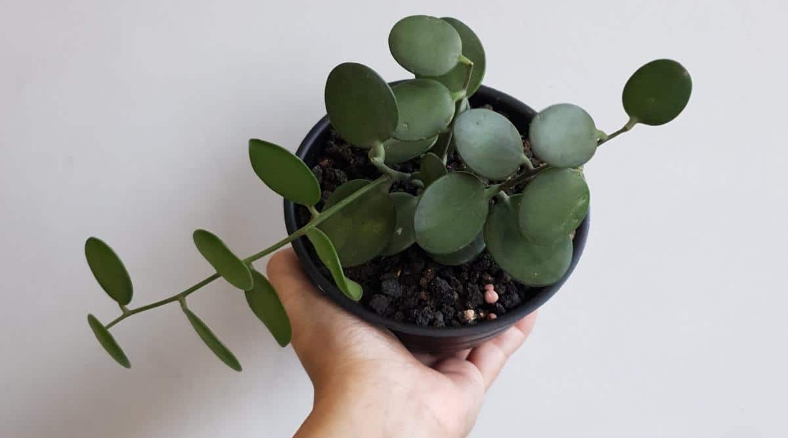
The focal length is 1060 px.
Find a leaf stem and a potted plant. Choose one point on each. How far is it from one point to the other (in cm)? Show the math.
Leaf stem: pixel (256, 255), depth ~ 40.9 cm
Potted plant: pixel (421, 199), depth ~ 42.1 cm
Gap in the image plane ~ 6.7 cm
Depth gap = 42.1 - 40.9 = 1.2 cm
Distance = sqrt(gap in the image plane**2 + depth gap**2) = sqrt(6.7**2 + 1.2**2) = 6.8 cm
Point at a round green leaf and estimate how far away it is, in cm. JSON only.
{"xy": [523, 249], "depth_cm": 43.5}
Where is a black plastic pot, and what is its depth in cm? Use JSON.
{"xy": [410, 329], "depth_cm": 45.1}
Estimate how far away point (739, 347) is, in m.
0.59
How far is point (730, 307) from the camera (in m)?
0.59
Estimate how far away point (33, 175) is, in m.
0.59
